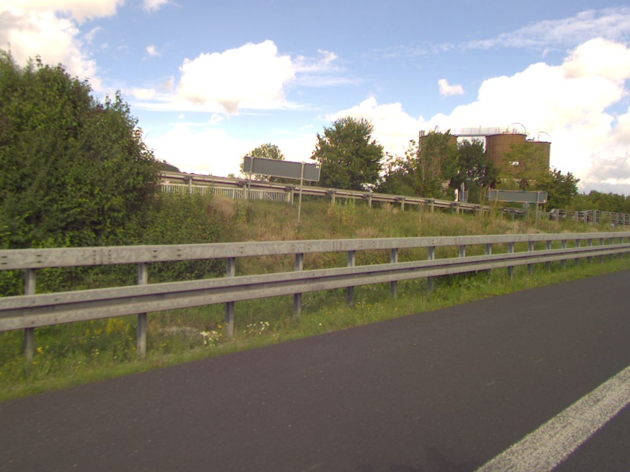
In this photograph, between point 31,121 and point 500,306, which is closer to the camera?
point 31,121

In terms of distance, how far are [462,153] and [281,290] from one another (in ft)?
160

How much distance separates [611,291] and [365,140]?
3218cm

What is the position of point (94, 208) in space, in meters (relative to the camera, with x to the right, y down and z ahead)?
(-3.86, -0.46, 8.36)

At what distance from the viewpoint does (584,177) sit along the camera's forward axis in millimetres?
74300

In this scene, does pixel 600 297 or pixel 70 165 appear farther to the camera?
pixel 600 297

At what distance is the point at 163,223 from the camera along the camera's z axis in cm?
1020

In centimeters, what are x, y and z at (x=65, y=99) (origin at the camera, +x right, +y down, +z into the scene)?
(-466, -246, 878)

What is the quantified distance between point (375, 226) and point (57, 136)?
10.2m

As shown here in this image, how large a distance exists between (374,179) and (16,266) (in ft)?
130

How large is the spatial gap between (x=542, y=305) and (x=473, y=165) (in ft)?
161

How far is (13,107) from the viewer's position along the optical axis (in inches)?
320

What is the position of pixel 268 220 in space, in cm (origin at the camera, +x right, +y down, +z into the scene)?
(-133, -41, 1415)

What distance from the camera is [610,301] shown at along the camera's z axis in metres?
10.3

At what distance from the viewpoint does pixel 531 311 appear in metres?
8.90

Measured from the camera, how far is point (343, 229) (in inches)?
619

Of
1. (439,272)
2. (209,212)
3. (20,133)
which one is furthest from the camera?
(209,212)

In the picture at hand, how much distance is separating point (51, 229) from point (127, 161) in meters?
1.83

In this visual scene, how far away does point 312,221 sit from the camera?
16164 millimetres

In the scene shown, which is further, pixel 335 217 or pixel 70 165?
pixel 335 217

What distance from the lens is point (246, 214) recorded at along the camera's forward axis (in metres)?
14.0

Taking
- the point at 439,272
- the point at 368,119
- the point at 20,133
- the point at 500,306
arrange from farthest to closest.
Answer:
1. the point at 368,119
2. the point at 439,272
3. the point at 500,306
4. the point at 20,133

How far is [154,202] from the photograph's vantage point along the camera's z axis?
11.2 metres
